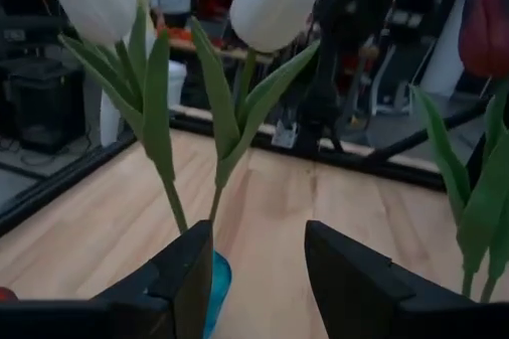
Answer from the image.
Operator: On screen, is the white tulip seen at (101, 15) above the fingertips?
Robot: Yes.
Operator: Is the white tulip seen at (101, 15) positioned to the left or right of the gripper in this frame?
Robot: Left.
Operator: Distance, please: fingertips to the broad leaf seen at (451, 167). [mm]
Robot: 138 mm.
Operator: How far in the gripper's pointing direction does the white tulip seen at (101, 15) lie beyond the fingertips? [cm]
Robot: 6.6 cm.
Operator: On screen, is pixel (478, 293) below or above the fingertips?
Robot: Below.
